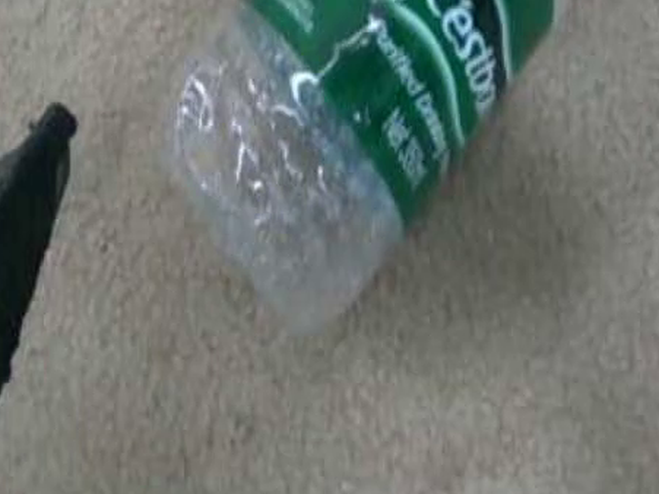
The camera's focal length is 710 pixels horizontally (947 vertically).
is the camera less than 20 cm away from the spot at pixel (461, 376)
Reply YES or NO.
YES
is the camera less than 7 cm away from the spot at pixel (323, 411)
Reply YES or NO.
NO
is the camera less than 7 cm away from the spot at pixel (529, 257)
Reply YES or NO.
NO
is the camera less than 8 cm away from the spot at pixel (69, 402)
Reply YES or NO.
NO
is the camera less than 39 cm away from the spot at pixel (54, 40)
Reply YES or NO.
YES
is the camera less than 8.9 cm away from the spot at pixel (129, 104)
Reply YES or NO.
NO
